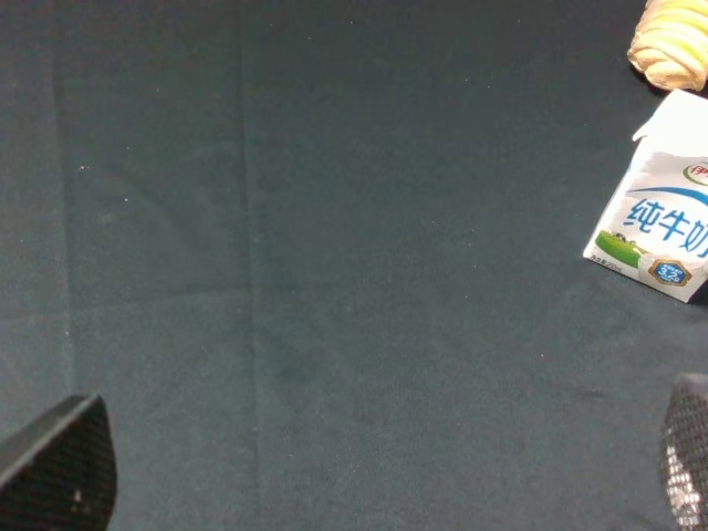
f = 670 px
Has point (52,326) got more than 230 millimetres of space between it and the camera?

yep

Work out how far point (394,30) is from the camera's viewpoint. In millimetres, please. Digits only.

520

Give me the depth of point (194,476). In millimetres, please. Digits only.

344

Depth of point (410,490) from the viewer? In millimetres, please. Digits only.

340

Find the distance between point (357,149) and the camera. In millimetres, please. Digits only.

457

